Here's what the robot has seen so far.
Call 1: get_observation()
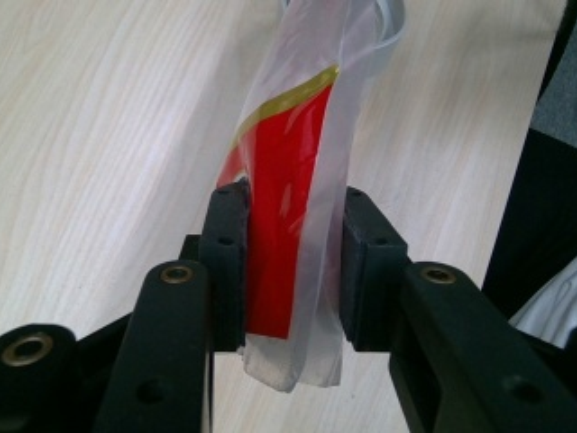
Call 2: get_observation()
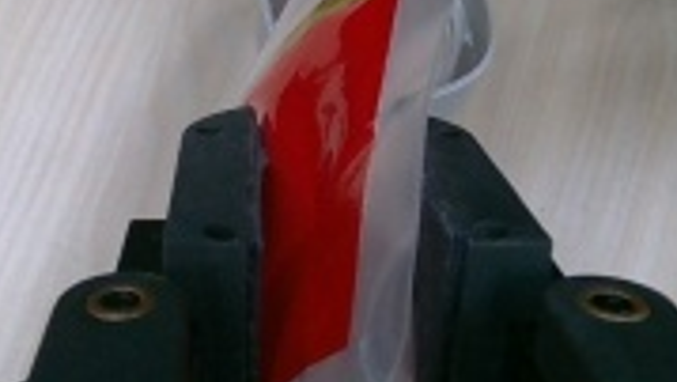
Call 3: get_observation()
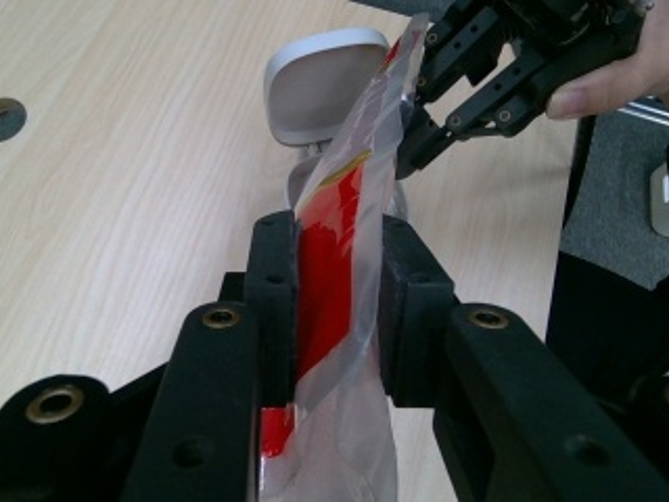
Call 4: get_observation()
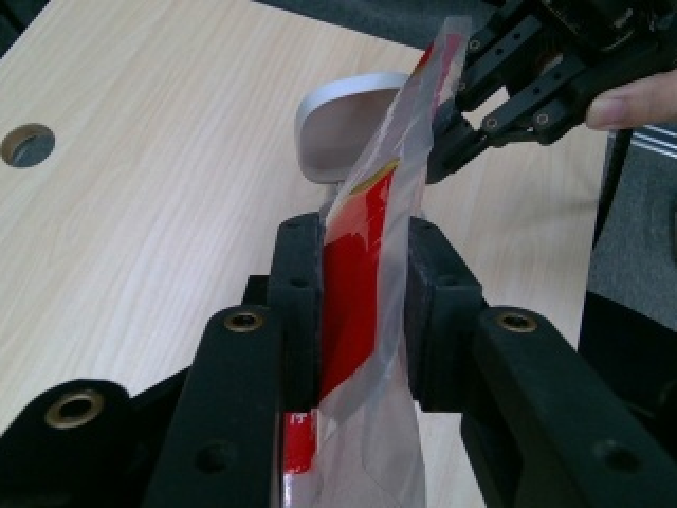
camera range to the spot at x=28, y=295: 14.3 in
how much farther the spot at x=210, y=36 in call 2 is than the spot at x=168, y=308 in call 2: 12.0 in
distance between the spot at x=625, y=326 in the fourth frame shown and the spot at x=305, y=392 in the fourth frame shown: 18.9 in
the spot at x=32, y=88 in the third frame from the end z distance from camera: 14.3 in
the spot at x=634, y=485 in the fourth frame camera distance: 1.9 in
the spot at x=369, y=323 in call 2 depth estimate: 3.5 in
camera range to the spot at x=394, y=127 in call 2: 3.6 in
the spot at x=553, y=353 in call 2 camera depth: 3.1 in
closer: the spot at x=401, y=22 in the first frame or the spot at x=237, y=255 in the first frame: The spot at x=237, y=255 in the first frame
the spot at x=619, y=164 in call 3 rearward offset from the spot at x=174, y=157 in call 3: 31.3 in
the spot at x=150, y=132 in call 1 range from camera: 12.6 in
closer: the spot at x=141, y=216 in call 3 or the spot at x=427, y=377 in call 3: The spot at x=427, y=377 in call 3
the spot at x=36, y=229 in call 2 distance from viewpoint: 13.6 in
